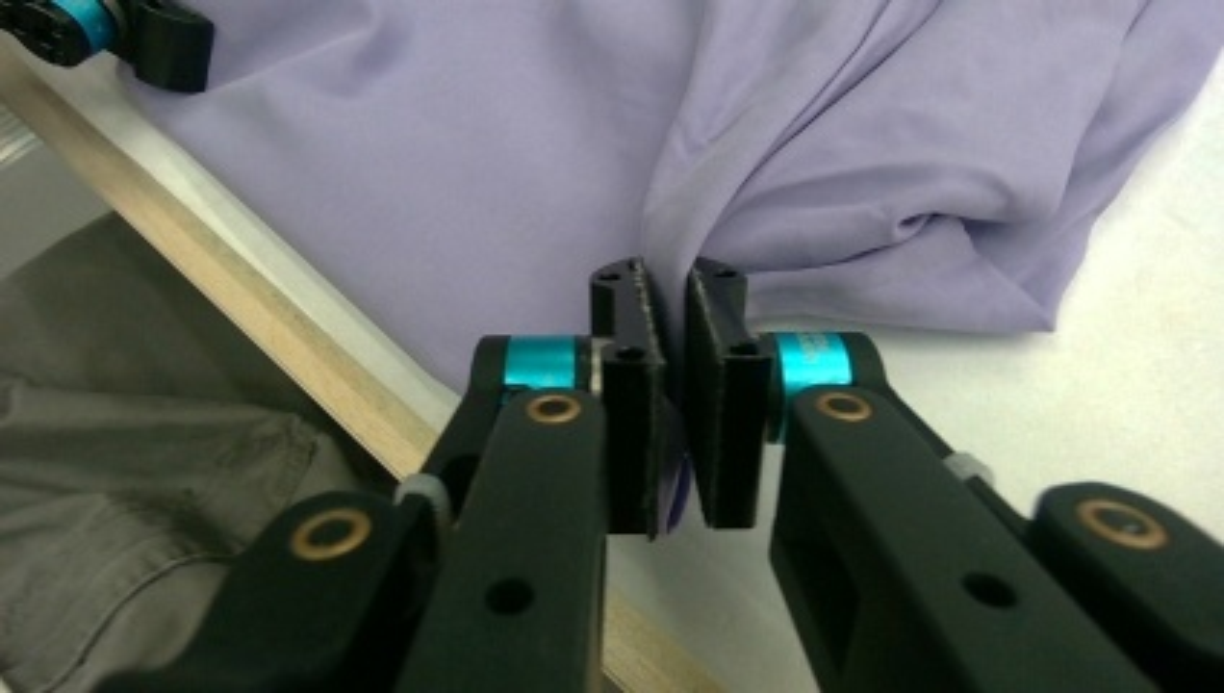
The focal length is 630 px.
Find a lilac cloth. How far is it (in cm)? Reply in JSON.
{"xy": [879, 148], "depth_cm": 10.2}
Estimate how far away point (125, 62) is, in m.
0.164
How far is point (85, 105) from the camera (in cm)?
18.2
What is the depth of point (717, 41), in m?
0.115
